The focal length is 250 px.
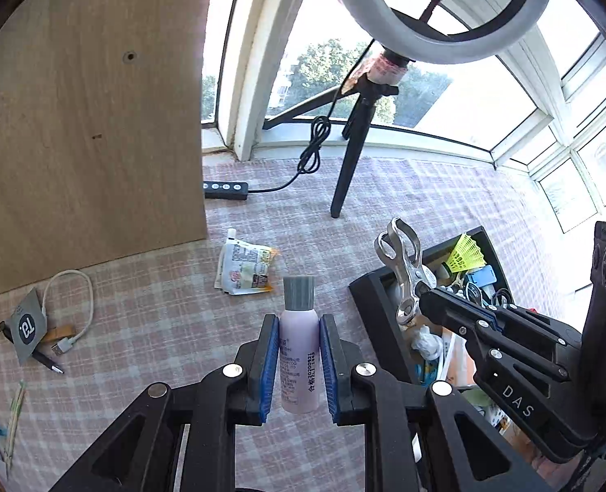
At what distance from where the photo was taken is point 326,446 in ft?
0.666

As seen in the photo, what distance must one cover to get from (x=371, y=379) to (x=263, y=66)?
26.8 cm

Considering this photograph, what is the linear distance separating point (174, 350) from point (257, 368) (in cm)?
17.7

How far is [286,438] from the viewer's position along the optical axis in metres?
0.197

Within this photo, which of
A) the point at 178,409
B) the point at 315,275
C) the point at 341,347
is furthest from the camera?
the point at 315,275

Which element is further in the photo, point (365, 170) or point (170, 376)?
point (365, 170)

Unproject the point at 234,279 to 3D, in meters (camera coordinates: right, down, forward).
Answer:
(-0.069, 0.033, 0.243)

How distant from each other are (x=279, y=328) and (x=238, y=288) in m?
0.153

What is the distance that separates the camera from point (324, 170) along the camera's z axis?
0.358 metres

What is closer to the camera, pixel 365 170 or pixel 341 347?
pixel 341 347

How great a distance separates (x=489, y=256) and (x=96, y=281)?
24.10 inches

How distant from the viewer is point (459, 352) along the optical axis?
0.779 ft

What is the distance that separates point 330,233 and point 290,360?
22.8 centimetres

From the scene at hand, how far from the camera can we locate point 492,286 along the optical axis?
35.7 cm

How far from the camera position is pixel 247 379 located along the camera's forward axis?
7.1 centimetres

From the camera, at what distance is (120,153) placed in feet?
0.461

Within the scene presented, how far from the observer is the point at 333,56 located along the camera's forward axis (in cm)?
28.6

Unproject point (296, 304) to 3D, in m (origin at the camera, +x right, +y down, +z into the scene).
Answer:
(-0.003, 0.024, 0.102)

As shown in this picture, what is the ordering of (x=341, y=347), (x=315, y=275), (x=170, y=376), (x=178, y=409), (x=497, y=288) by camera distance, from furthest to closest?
1. (x=497, y=288)
2. (x=315, y=275)
3. (x=170, y=376)
4. (x=341, y=347)
5. (x=178, y=409)

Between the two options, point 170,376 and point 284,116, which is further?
point 284,116

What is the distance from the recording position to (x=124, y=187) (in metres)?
0.165

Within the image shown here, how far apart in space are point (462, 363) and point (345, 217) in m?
0.245

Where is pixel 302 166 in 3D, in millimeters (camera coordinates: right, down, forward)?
(0, -92, 279)
